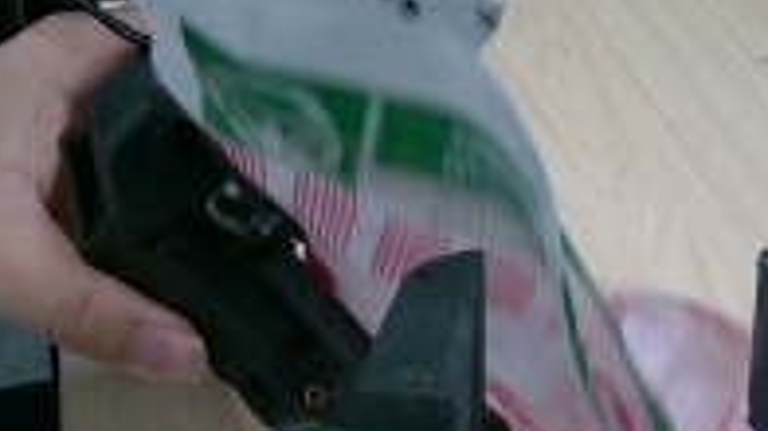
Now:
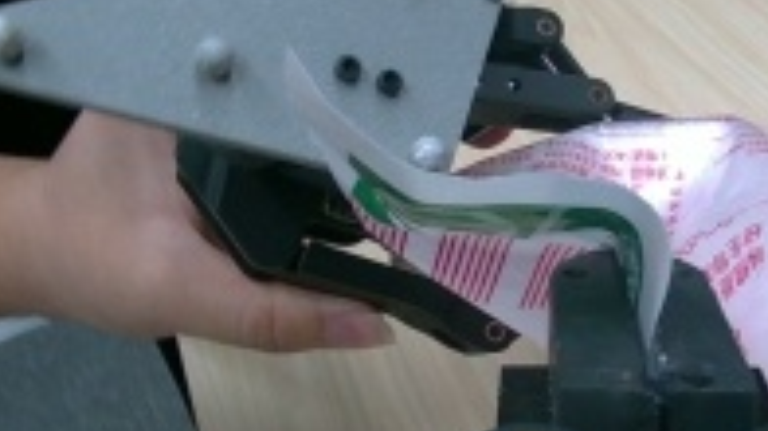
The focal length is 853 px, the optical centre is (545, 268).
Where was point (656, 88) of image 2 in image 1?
[620, 124]
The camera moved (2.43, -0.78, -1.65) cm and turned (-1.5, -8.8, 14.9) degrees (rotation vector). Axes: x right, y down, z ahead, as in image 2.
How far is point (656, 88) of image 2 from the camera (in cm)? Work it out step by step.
Same point in image 1: (620, 124)
Lens distortion: small
Corrected for the turn = (620, 124) rotated by (1.5, 8.8, -14.9) degrees = (710, 66)
Parallax in x = 710 − 656 = 54 px
Pixels from centre = 710 − 545 = 165 px
Depth = (focal length × move right − pixels from centre × move ahead) ÷ parallax = (853 × 2.43 − 165 × (-1.65)) ÷ 54 = (2072.79 − (-272.25)) ÷ 54 = 2345.04 ÷ 54 = 43.4 cm
